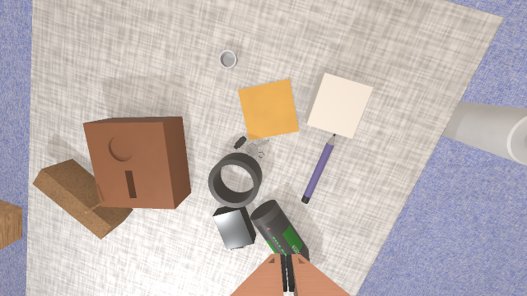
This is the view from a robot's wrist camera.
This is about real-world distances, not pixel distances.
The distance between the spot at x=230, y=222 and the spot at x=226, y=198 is 5.5 centimeters.
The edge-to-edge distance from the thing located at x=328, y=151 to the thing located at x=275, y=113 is 5.4 centimeters.
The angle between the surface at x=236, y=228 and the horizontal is 0 deg.
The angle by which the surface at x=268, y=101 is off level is 0 deg.
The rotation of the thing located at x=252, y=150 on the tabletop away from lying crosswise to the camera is 31 deg.
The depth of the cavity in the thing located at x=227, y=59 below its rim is 1.4 centimeters.
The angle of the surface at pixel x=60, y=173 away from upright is 0 deg.
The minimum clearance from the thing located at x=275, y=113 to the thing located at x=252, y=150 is 0.5 centimeters.
